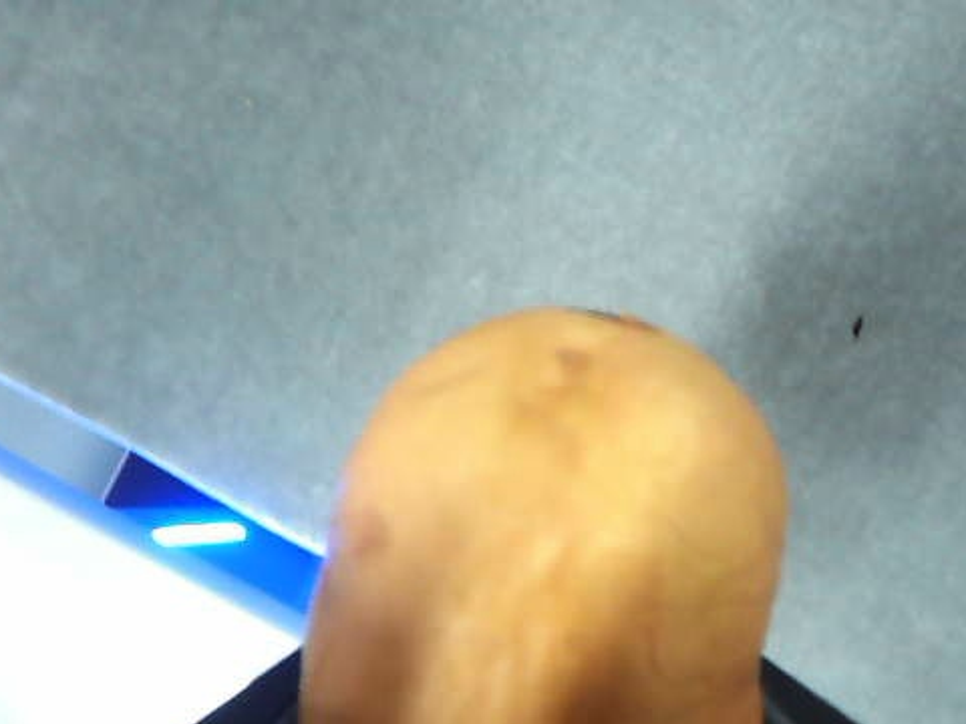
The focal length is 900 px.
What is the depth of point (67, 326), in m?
0.278
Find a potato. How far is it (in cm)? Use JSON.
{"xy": [530, 694], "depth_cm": 8.3}
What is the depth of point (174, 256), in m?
0.275
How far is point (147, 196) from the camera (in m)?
0.274
